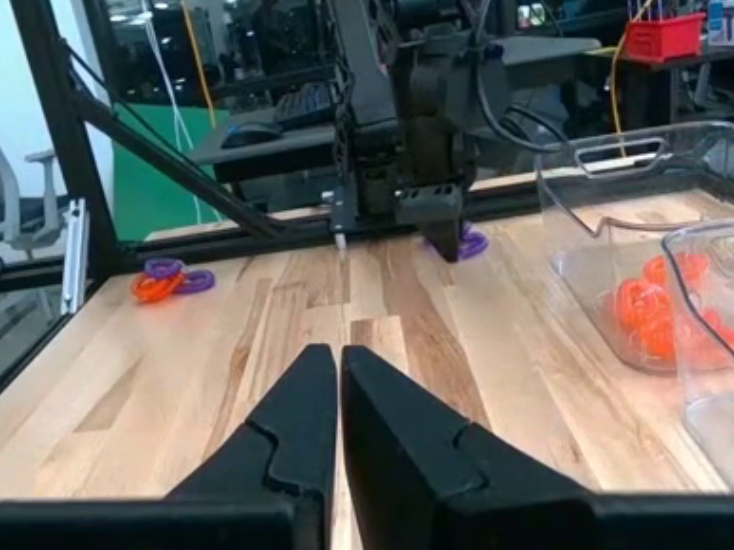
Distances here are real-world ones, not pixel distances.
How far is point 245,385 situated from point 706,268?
31.7 cm

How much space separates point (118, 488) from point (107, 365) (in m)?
0.191

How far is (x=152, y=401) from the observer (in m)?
0.472

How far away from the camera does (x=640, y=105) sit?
110.36 inches

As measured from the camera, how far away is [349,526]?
0.330m

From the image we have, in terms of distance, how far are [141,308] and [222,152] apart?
52.2 centimetres

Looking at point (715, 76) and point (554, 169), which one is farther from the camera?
point (715, 76)

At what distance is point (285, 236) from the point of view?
76.6 centimetres

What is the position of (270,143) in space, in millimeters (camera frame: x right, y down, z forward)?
(-177, -240, 1108)

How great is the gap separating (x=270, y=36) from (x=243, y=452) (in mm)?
3632

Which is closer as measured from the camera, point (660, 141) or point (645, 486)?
point (645, 486)

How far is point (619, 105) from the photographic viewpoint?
115.82 inches

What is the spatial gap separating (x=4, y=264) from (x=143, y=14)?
3.029 metres

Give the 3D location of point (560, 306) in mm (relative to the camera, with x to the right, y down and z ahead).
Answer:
(155, 25, 532)

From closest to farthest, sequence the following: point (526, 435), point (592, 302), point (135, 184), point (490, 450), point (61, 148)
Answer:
point (490, 450), point (526, 435), point (592, 302), point (61, 148), point (135, 184)

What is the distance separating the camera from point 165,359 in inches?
21.09

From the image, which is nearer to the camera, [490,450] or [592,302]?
[490,450]

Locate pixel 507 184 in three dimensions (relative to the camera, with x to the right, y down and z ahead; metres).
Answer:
(0.184, -0.121, 0.861)

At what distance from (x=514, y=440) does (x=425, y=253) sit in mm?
336

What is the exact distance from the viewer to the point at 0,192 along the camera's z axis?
2.497 meters

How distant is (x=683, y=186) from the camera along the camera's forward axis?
0.754 m

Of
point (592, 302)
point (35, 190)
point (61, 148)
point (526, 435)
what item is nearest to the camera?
point (526, 435)

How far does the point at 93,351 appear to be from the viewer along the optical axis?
1.877ft
